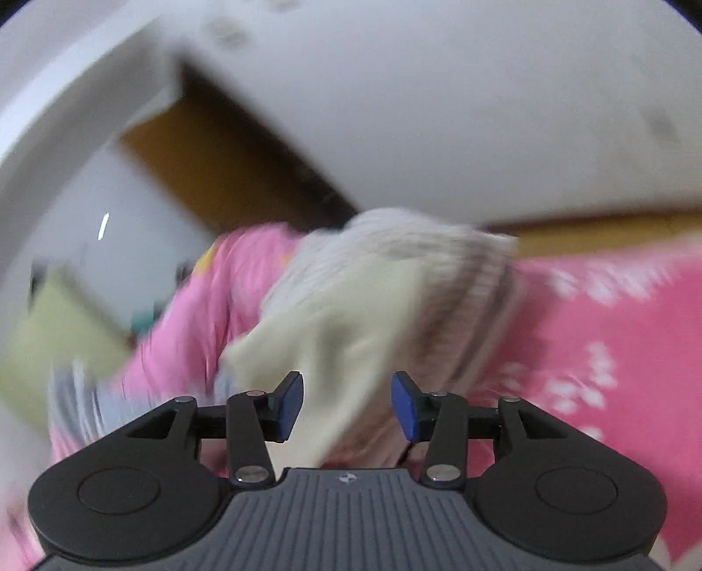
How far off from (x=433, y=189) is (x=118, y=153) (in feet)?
7.718

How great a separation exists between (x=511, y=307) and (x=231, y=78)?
5.998ft

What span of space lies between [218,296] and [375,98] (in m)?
0.964

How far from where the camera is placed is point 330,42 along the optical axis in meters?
0.908

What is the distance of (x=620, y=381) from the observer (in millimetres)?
163

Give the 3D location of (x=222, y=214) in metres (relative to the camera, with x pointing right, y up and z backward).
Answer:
(-0.859, 0.597, -2.069)

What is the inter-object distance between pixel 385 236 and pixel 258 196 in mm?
2217

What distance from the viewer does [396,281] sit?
233 mm

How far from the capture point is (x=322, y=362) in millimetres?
221

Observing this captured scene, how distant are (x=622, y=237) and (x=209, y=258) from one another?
1.265 metres

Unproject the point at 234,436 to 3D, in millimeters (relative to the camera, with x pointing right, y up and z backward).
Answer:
(-26, -31, -68)

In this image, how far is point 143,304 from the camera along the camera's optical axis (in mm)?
2136

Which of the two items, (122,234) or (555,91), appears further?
(122,234)

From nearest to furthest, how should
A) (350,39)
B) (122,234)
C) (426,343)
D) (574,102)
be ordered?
(426,343)
(574,102)
(350,39)
(122,234)

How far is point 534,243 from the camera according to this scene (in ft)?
3.886

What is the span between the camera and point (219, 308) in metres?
0.620

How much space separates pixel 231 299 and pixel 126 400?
30.1cm

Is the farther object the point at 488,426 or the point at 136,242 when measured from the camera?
the point at 136,242

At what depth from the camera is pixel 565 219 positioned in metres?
1.019

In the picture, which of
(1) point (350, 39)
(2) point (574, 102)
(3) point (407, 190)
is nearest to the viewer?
(2) point (574, 102)

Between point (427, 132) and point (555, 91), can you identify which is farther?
point (427, 132)

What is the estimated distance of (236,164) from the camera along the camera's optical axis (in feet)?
7.174

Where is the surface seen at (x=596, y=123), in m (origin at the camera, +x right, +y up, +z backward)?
(0.684, 0.489, -0.604)
